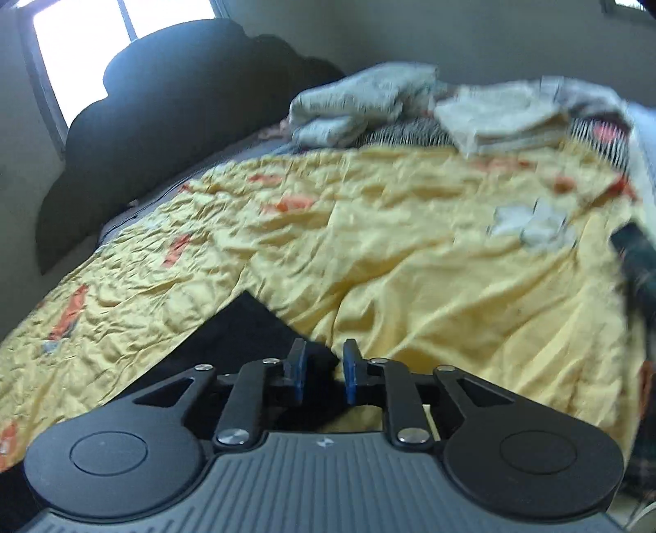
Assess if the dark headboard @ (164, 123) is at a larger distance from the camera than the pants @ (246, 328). Yes.
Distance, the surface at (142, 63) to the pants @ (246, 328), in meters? Approx. 1.56m.
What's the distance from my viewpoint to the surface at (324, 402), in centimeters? Approx. 14cm.
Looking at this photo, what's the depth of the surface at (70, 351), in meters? Approx. 0.30m.
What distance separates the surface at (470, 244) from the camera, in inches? Approx. 9in.
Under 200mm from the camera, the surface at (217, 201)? No.
